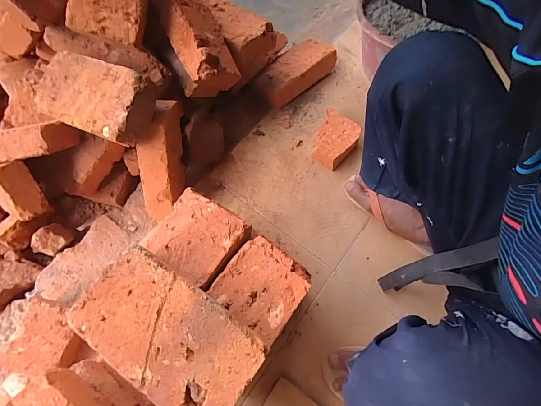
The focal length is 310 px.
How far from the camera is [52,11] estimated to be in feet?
1.47

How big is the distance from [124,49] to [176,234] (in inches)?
12.83

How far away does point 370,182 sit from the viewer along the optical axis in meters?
0.48

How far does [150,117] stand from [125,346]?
1.024 ft

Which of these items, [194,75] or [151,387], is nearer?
[151,387]

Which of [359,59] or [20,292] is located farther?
[359,59]

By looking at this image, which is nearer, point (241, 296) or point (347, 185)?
point (241, 296)

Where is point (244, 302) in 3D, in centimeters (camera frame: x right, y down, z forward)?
(-3.2, 12.2, 37.8)

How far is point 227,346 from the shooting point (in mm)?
314

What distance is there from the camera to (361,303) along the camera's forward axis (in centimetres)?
57.7

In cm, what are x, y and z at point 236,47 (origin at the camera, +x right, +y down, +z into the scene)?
(-6.4, -29.3, 58.1)

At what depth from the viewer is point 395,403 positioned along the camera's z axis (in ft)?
0.64

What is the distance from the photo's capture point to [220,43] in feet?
1.81

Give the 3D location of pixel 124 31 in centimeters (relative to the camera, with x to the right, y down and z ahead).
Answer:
(-21.4, -25.1, 45.2)

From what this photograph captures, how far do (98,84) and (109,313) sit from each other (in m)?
0.31

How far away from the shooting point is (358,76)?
2.562 ft

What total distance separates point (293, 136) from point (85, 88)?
1.346ft

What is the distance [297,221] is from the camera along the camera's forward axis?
2.075 feet

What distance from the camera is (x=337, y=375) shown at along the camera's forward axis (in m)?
0.52

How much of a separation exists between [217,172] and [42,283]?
1.245ft

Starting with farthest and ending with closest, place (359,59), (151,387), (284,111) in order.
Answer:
(359,59) > (284,111) > (151,387)

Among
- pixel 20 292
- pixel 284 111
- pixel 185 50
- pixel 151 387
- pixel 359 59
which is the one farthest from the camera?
pixel 359 59

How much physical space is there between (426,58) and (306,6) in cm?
77.2
